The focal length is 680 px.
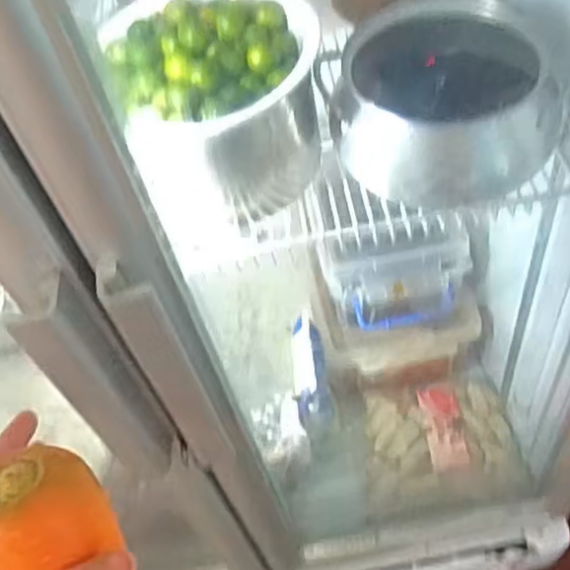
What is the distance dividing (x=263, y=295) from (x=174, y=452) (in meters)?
0.731

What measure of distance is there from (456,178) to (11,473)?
0.419 meters

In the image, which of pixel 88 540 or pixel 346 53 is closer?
pixel 88 540

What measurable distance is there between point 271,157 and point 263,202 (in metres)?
0.053

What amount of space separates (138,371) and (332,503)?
0.685 m

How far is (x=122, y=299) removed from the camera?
1.332ft

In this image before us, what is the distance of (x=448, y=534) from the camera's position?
1068mm

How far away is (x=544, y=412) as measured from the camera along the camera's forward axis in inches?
35.83

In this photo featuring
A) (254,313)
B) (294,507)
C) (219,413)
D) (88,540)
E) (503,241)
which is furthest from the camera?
(254,313)

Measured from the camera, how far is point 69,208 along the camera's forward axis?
0.383 metres

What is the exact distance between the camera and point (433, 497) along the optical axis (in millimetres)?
1058

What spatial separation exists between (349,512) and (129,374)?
2.216 ft

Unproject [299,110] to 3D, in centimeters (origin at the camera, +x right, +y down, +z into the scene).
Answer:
(1.2, -15.0, 58.3)

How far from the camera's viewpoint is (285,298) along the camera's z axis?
1.344 meters

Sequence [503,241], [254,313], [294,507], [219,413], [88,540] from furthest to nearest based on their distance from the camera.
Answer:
1. [254,313]
2. [294,507]
3. [503,241]
4. [219,413]
5. [88,540]

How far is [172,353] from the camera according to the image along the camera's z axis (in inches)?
18.13

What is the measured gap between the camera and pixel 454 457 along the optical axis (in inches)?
41.45

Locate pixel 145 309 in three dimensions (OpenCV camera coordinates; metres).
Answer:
(-0.083, 0.014, 0.414)

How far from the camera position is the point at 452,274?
0.996 m

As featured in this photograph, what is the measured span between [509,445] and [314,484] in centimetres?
31.0

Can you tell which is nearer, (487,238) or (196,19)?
(196,19)

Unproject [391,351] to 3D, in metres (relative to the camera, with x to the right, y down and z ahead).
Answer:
(0.167, 0.103, 1.068)

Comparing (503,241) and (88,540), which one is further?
(503,241)
